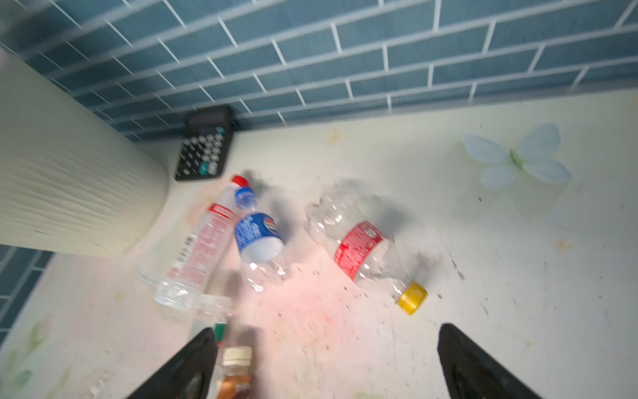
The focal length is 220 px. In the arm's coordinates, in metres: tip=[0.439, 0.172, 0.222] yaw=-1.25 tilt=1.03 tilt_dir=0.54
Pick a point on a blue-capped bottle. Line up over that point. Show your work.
Blue-capped bottle: at (260, 244)
Going straight down, the gripper lands at: (380, 344)
Error right in the image ≈ -0.127 m
Error up in the image ≈ 0.102 m
Image right, in the arm's axes = (cos(yaw), sin(yaw)) = (cos(-1.25), sin(-1.25)) = (0.315, -0.949)
Image up, in the arm's axes = (-sin(yaw), cos(yaw)) = (0.949, 0.315)
Move = error right × image right + error up × image up = -0.127 × (0.315, -0.949) + 0.102 × (0.949, 0.315) = (0.057, 0.153) m
Goal = tip + move = (0.439, 0.172) + (0.057, 0.153) = (0.496, 0.325) m
Length of the move = √(0.057² + 0.153²) = 0.163 m
Already lined up (within 0.02 m)? 0.163 ≥ 0.02, so no
